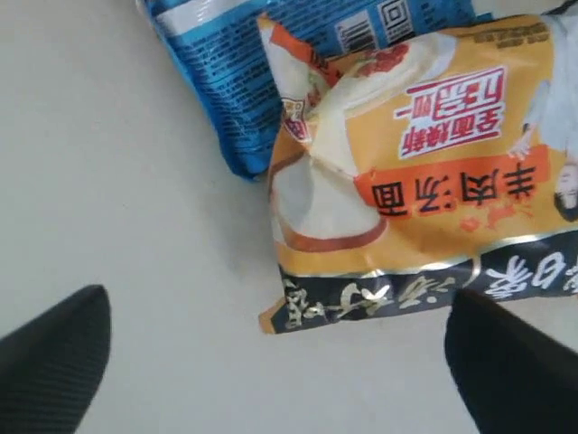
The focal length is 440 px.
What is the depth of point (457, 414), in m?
0.227
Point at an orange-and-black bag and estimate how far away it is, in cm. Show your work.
Position in the image: (424, 163)
Opposite edges: (417, 36), (419, 311)
Apparent span = √((419 - 417)² + (311 - 36)²) = 275 px
Actual span ≈ 11.4 cm
Distance = focal length × actual span / apparent span = 440 × 11.4 / 275 = 18.2 cm
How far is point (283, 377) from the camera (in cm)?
22.6
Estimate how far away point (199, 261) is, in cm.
23.0
